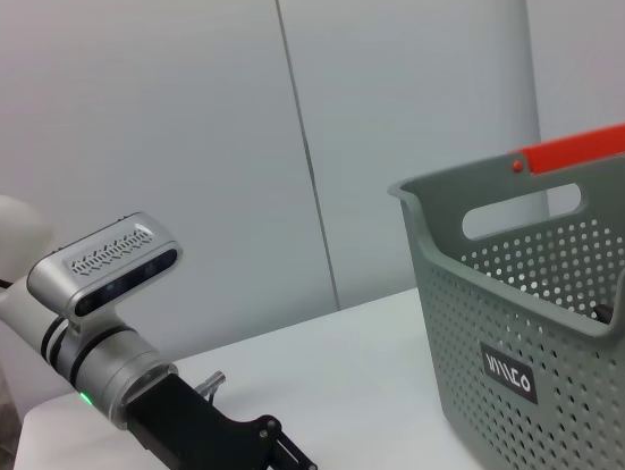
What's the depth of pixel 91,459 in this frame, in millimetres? 627 millimetres.
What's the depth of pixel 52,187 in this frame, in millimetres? 775 millimetres.
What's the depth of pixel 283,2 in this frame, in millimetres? 801 millimetres.
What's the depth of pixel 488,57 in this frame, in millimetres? 881 millimetres.
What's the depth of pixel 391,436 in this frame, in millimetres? 553 millimetres.
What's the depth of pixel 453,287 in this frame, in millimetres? 438 millimetres.
